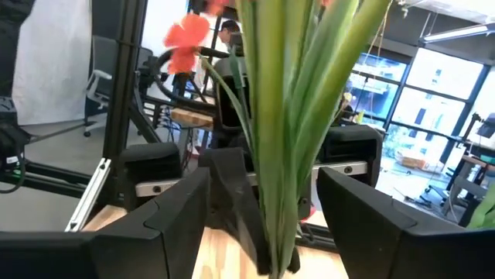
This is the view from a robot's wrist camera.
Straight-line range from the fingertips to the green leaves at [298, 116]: 3.0cm.
